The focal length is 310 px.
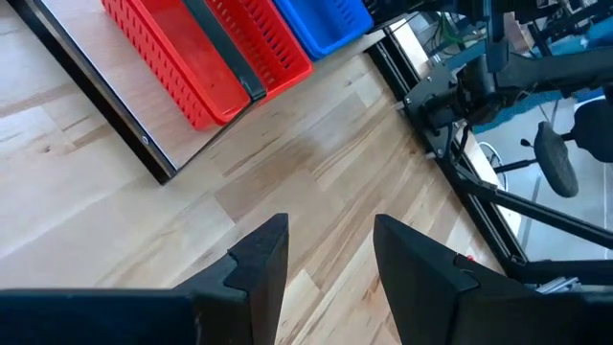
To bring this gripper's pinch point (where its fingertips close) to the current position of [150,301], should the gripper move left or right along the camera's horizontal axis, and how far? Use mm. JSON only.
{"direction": "left", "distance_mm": 28}

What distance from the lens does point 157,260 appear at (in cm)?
26.9

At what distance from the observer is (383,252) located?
0.312ft

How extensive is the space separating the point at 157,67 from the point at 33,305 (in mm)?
247

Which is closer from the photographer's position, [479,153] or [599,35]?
[599,35]

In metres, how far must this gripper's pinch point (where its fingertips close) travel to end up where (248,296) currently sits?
0.058

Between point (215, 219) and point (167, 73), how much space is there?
0.472 feet

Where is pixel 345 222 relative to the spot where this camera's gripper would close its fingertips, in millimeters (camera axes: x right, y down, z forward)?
(38, 43, 298)

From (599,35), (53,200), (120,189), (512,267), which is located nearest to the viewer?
(53,200)

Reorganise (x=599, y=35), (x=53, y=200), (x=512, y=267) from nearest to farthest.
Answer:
(x=53, y=200)
(x=599, y=35)
(x=512, y=267)

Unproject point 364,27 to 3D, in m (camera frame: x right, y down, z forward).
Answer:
(0.061, -0.161, 0.335)

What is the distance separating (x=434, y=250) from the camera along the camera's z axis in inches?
3.03

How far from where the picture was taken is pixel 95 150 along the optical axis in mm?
263

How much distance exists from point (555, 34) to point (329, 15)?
9.54 inches

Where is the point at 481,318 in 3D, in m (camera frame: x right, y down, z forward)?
(0.030, 0.025, 0.053)

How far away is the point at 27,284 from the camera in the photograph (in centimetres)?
21.8

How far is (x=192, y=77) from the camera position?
0.209 m

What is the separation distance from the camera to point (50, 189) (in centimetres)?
23.9

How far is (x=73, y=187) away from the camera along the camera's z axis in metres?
0.247

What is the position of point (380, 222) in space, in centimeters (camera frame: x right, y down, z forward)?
(2.3, 1.5, 10.0)

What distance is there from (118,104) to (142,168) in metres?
0.061

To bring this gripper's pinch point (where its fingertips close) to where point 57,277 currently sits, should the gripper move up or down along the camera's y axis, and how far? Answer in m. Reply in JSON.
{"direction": "down", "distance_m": 0.057}

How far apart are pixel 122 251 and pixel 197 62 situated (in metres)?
0.177

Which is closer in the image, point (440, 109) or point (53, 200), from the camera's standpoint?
point (53, 200)

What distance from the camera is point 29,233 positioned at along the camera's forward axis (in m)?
0.225

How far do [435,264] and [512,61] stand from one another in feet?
1.229

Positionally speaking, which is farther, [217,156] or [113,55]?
[217,156]
